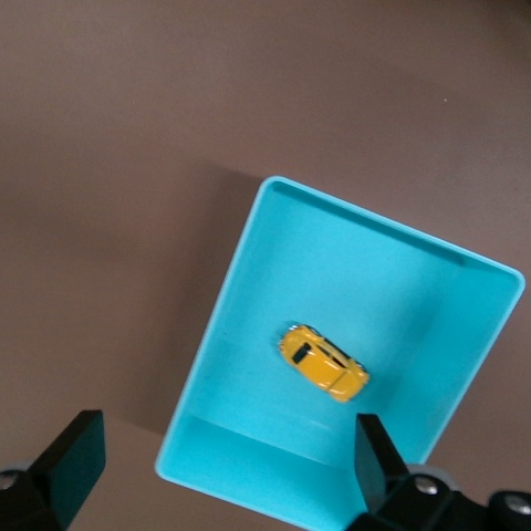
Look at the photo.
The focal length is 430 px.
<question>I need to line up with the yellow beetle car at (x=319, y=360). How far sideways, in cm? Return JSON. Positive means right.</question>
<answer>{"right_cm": 8}</answer>
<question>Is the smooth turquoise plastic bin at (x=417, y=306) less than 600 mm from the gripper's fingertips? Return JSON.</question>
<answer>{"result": true}</answer>
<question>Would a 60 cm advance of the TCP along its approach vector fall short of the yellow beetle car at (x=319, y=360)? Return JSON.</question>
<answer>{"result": false}</answer>
